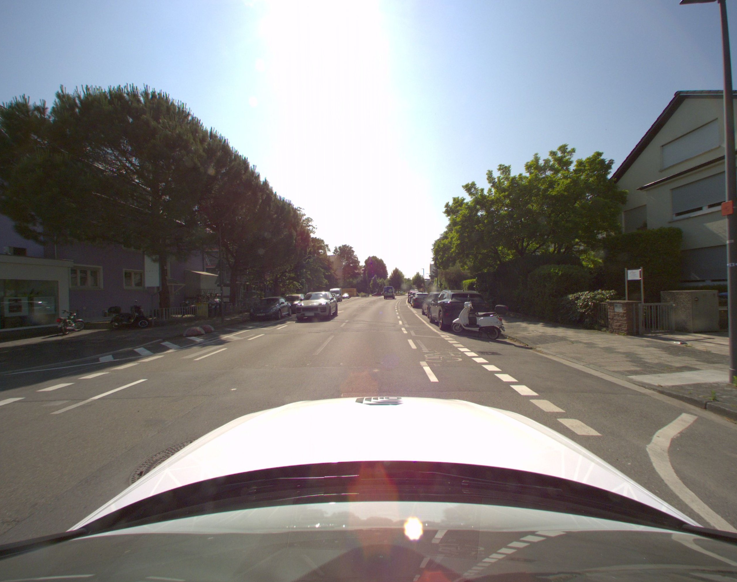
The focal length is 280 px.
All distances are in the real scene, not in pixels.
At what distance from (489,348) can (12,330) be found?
769 inches

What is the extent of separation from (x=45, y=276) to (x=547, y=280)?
77.2 ft

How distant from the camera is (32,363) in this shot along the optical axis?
7.58 meters

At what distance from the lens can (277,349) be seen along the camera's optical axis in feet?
26.1

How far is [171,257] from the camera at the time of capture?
13.8 meters

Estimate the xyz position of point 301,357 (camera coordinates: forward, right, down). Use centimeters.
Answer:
(679, -160, 158)

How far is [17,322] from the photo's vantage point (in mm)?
14352

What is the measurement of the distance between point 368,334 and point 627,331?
797 centimetres

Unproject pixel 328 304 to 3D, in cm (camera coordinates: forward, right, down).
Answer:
(1715, -242, 78)

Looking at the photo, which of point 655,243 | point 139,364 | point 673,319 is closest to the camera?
point 139,364

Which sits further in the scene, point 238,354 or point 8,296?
point 8,296

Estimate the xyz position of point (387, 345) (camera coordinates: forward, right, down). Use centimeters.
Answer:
(788, 53, 152)

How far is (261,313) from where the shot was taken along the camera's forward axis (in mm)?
17317

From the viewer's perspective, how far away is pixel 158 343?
10.3 metres

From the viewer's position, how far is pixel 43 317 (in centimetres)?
1448

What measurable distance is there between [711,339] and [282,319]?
1792 cm

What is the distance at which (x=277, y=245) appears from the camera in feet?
79.7

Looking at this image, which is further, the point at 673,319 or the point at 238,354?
the point at 673,319

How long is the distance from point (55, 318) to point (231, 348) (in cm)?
1349

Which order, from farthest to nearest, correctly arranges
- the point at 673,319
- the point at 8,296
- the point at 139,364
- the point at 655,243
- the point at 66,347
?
the point at 8,296 > the point at 655,243 > the point at 66,347 > the point at 673,319 > the point at 139,364

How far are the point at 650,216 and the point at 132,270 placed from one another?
31.3m

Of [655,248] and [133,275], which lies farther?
[133,275]

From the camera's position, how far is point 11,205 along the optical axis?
1041 centimetres
